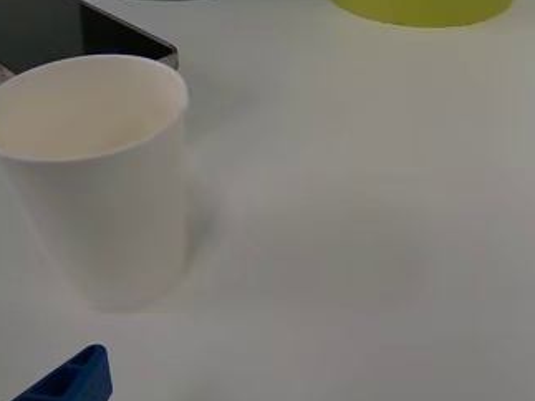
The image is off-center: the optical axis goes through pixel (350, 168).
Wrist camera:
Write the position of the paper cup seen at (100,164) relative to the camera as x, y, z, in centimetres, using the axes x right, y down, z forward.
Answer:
(-8.0, -0.1, 20.7)
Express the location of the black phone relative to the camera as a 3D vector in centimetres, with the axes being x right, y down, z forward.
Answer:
(-20.0, -7.9, 37.4)
